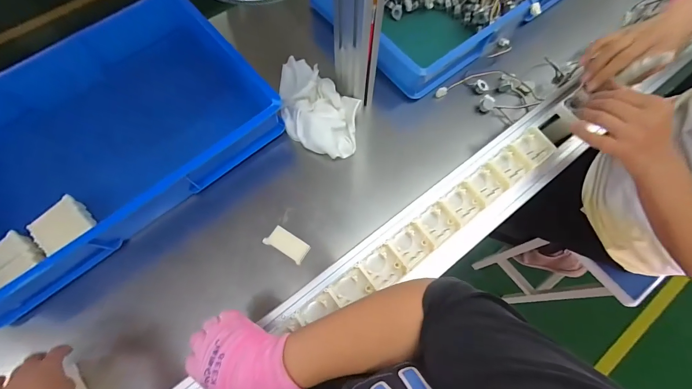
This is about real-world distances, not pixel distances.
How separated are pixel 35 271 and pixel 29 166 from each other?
430 mm

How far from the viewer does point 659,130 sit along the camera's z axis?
14.74 inches

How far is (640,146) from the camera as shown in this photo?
0.385m

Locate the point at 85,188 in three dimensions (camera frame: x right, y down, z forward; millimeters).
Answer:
(-741, -18, 873)

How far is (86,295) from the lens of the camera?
57.8 centimetres

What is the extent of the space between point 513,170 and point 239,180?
49.1 cm

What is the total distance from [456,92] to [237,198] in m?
0.532

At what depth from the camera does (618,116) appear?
0.394 metres

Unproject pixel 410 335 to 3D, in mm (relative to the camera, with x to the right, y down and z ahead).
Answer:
(61, 133, 288)

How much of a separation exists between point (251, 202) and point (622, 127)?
59.3 cm

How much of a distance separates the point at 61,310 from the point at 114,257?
14.0cm

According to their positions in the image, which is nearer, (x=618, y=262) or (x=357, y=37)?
(x=357, y=37)

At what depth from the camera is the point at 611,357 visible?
122.8 centimetres

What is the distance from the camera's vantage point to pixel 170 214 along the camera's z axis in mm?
593

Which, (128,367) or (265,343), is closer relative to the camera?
(265,343)

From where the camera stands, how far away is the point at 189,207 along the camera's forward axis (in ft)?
1.971

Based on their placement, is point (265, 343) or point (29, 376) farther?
point (29, 376)

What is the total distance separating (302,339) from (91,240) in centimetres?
40.0

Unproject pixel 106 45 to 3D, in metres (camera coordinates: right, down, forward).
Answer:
(-0.568, -0.354, 0.727)

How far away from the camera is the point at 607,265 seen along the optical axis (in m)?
0.740

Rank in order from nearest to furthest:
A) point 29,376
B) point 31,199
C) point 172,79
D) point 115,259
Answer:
1. point 29,376
2. point 115,259
3. point 31,199
4. point 172,79

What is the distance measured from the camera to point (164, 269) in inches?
23.38

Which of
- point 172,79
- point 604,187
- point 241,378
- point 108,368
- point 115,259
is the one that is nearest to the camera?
point 241,378
